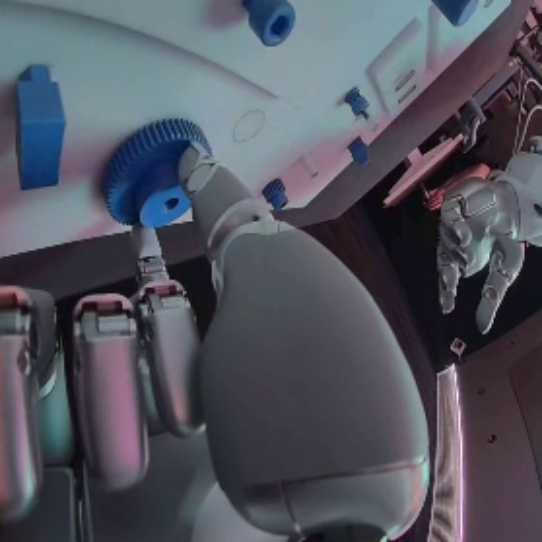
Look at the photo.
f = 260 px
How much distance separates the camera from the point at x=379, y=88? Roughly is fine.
The point at x=379, y=88 sits about 0.20 meters away.
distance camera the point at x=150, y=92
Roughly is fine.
Depth: 0.09 meters.
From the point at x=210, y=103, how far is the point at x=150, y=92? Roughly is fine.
About 0.03 meters apart.
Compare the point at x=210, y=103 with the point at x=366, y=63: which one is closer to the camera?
That would be the point at x=210, y=103.
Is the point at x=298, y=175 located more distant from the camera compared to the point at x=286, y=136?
Yes.
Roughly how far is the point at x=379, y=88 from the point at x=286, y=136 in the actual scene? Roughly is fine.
About 0.10 meters apart.
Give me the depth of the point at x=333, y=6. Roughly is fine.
0.10 meters, roughly.
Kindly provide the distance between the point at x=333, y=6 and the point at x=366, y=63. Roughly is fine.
Just about 0.08 meters.
